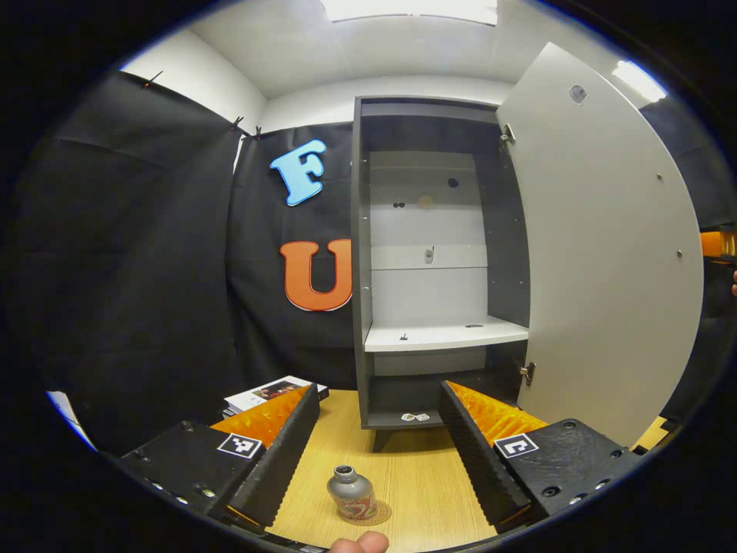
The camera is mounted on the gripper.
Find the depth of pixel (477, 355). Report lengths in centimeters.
~64.2 centimeters
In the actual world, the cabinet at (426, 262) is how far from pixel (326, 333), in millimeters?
~456 millimeters
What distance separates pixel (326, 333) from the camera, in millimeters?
~850 millimeters
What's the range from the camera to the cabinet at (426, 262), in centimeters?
~66.6 centimeters
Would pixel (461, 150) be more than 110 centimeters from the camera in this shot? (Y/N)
N
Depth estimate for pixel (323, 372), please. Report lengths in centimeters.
~85.5 centimeters
